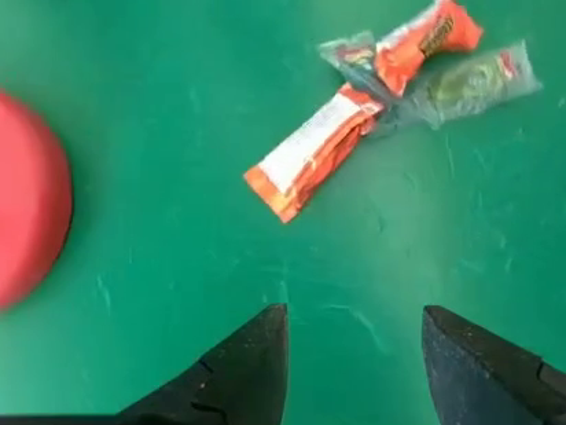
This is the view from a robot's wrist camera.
**Which horizontal and vertical shift centers the end effector on the orange-red candy packet @ (443, 29)? A rough figure will do.**
Right by 64 millimetres, up by 86 millimetres

**Is the orange candy wrapper @ (293, 171) left or right of the gripper, and by how much? A rough figure will do.**
Left by 25 millimetres

**How much distance separates the camera from the orange candy wrapper @ (293, 171)? A rough figure will do.**
Approximately 265 millimetres

**Along the gripper's pointing direction, how far is the fingertip plane from the orange-red candy packet @ (443, 29)? A rough figure will do.**
Approximately 194 millimetres

